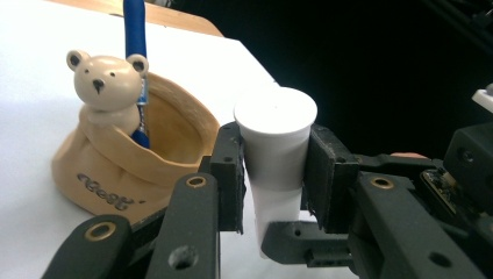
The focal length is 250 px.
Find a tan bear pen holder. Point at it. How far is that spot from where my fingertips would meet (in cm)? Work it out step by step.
Where the fingertips would meet: at (268, 144), depth: about 11.2 cm
Tan bear pen holder: at (115, 177), depth: about 13.4 cm
Forward = object depth - fingertip depth = 13.4 - 11.2 = 2.2 cm
Right of the fingertips: about -7.9 cm
Down from the fingertips: about 1.8 cm
Straight-line distance = sqrt(forward^2 + right^2 + down^2) = sqrt(2.2^2 + (-7.9)^2 + 1.8^2) = 8.4 cm
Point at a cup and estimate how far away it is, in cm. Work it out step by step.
Pixel: (276, 109)
Opposite edges: (271, 87), (295, 219)
Size in the image = sqrt((295 - 271)^2 + (219 - 87)^2) = 134 px
Actual size: about 5.5 cm
Distance from the camera = focal length * actual size / size in the image = 250 * 5.5 / 134 = 10.3 cm
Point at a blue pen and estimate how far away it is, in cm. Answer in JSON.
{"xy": [137, 34], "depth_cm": 14.2}
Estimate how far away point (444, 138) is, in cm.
90.7
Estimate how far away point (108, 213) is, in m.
0.153
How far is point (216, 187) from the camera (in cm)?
7.2
